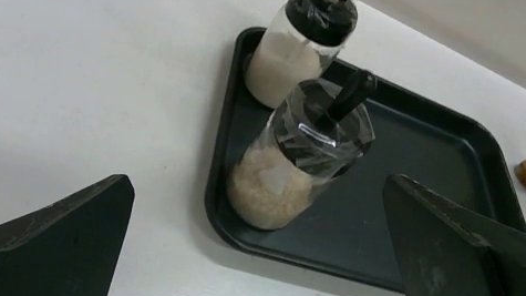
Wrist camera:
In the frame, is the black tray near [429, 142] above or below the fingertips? above
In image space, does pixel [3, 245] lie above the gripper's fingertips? no
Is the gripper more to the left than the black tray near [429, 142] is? yes
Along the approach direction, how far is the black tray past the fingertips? about 22.8 centimetres
